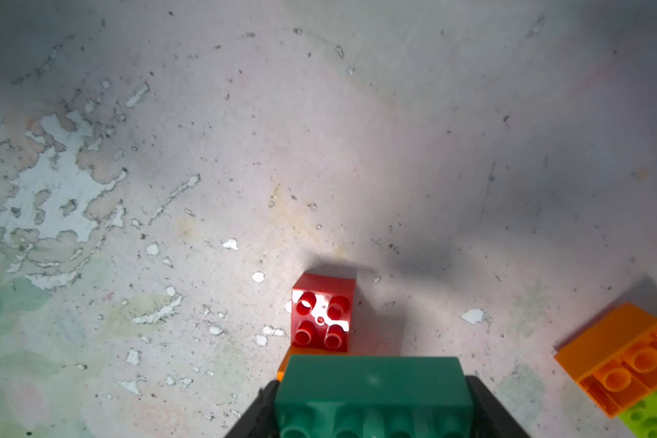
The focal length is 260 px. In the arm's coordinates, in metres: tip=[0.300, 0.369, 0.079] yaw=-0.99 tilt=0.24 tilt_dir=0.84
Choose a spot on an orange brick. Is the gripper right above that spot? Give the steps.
Orange brick: pixel (627, 356)
Going straight down, the gripper lands at: (368, 387)
Error right in the picture ≈ 0.128 m
Error up in the picture ≈ -0.012 m, after correcting for the viewing angle (in raw pixels, the point is above the landing spot)
Picture right, in the arm's axes = (cos(yaw), sin(yaw)) = (cos(-0.99), sin(-0.99)) = (0.549, -0.836)
Picture up, in the arm's axes = (-sin(yaw), cos(yaw)) = (0.836, 0.549)
Move = error right · picture right + error up · picture up = 0.128 · (0.549, -0.836) + (-0.012) · (0.836, 0.549) = (0.060, -0.114) m
Goal = tip + move = (0.300, 0.369) + (0.060, -0.114) = (0.360, 0.255) m
Length of the move = √(0.060² + (-0.114)²) = 0.129 m
Lined up (within 0.02 m)? 0.129 ≥ 0.02, so no
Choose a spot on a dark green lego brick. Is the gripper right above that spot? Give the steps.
Dark green lego brick: pixel (361, 409)
Going straight down, the gripper lands at: (368, 387)
Error right in the picture ≈ -0.001 m
Error up in the picture ≈ 0.008 m, after correcting for the viewing angle (in raw pixels, the point is below the landing spot)
Picture right, in the arm's axes = (cos(yaw), sin(yaw)) = (cos(-0.99), sin(-0.99)) = (0.549, -0.836)
Picture up, in the arm's axes = (-sin(yaw), cos(yaw)) = (0.836, 0.549)
Move = error right · picture right + error up · picture up = -0.001 · (0.549, -0.836) + 0.008 · (0.836, 0.549) = (0.006, 0.005) m
Goal = tip + move = (0.300, 0.369) + (0.006, 0.005) = (0.306, 0.374) m
Length of the move = √(0.006² + 0.005²) = 0.008 m
Lined up (within 0.02 m)? 0.008 < 0.02, so yes
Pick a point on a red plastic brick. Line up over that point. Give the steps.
Red plastic brick: pixel (320, 293)
Going straight down, the gripper lands at: (368, 387)
Error right in the picture ≈ -0.026 m
Error up in the picture ≈ 0.015 m
Picture right, in the arm's axes = (cos(yaw), sin(yaw)) = (cos(-0.99), sin(-0.99)) = (0.549, -0.836)
Picture up, in the arm's axes = (-sin(yaw), cos(yaw)) = (0.836, 0.549)
Move = error right · picture right + error up · picture up = -0.026 · (0.549, -0.836) + 0.015 · (0.836, 0.549) = (-0.002, 0.030) m
Goal = tip + move = (0.300, 0.369) + (-0.002, 0.030) = (0.298, 0.399) m
Length of the move = √((-0.002)² + 0.030²) = 0.030 m
Already lined up (within 0.02 m)? 0.030 ≥ 0.02, so no
